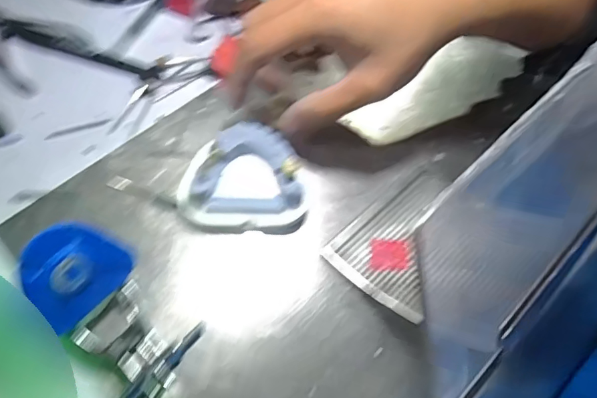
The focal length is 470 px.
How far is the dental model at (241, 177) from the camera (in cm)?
31.0
